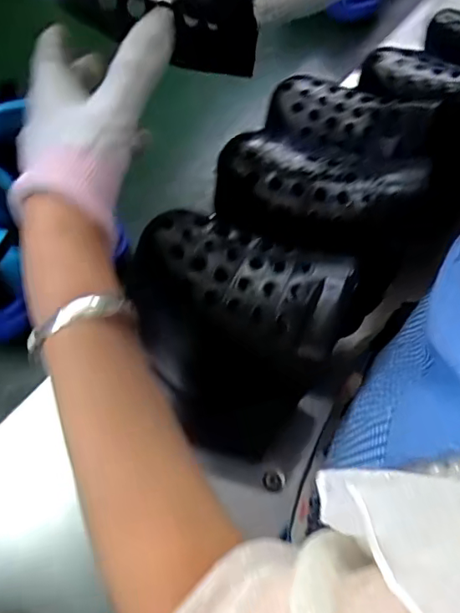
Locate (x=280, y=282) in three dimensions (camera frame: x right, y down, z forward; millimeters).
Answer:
(32, -15, 332)

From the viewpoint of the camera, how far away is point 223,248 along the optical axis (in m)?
0.351

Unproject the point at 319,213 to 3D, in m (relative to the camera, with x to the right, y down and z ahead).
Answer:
(0.059, -0.061, 0.356)

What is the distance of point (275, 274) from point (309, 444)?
6.46 inches

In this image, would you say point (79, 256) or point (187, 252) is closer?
point (79, 256)

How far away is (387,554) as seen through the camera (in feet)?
0.428

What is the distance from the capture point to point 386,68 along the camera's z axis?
19.41 inches

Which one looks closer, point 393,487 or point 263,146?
point 393,487

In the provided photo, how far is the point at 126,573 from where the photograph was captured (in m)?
0.227

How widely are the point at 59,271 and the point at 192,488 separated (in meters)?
0.120

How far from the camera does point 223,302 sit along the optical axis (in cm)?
33.1

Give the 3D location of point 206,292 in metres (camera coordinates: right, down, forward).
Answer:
(-0.015, -0.009, 0.332)

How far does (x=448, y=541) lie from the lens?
12.7 centimetres

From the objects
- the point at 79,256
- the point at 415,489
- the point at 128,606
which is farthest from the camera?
the point at 79,256

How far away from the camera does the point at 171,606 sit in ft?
0.741

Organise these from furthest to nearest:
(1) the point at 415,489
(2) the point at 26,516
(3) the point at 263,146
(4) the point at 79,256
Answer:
1. (2) the point at 26,516
2. (3) the point at 263,146
3. (4) the point at 79,256
4. (1) the point at 415,489

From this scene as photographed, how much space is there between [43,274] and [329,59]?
566 millimetres

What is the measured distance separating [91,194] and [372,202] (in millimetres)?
179

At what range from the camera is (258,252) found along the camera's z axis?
349 mm

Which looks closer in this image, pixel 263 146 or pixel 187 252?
pixel 187 252

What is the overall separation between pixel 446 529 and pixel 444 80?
453 millimetres

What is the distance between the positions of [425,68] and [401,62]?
21 mm

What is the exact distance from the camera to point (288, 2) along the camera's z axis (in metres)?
0.303
